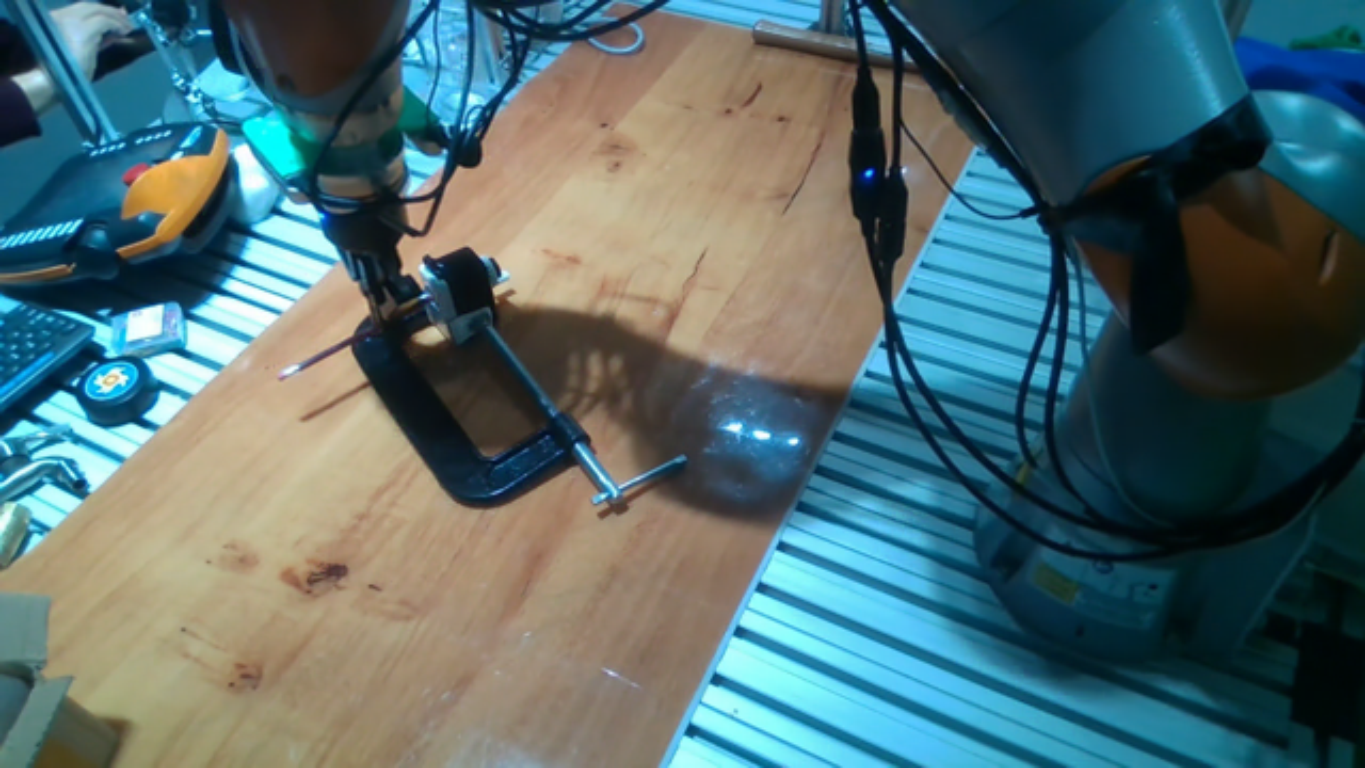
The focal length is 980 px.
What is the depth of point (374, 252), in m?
0.865
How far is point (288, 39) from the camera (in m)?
0.676
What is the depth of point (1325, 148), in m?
0.488
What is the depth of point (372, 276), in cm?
90.2
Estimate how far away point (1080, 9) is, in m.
0.478
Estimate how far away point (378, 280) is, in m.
0.902
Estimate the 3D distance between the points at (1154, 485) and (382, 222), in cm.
64.0
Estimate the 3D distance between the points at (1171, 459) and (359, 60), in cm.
62.9
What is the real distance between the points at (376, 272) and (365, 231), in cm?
5.4
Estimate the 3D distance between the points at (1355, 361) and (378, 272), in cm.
73.3
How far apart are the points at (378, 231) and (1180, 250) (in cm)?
63.0
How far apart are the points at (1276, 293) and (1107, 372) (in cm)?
20.5
